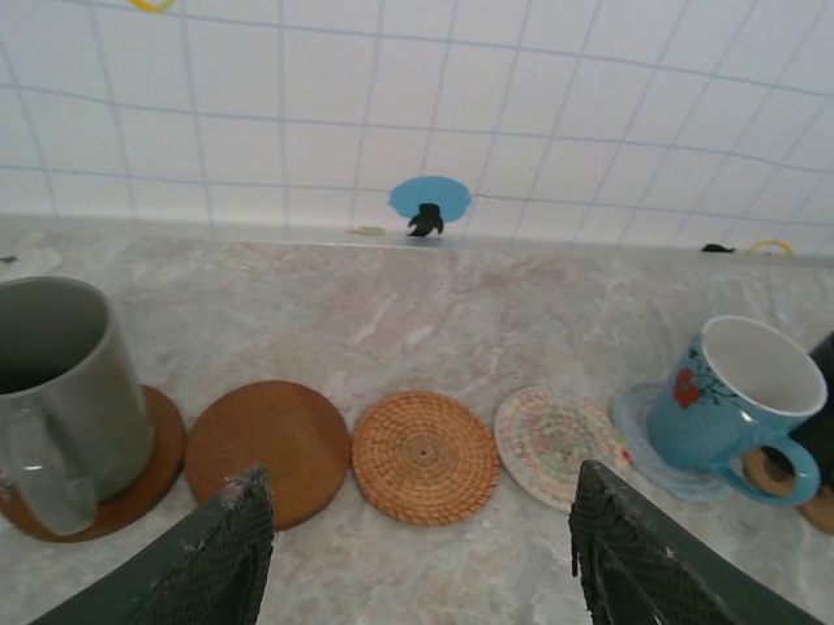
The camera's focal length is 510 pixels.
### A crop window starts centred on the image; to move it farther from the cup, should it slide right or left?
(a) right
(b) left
a

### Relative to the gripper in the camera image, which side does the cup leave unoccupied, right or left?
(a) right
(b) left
a

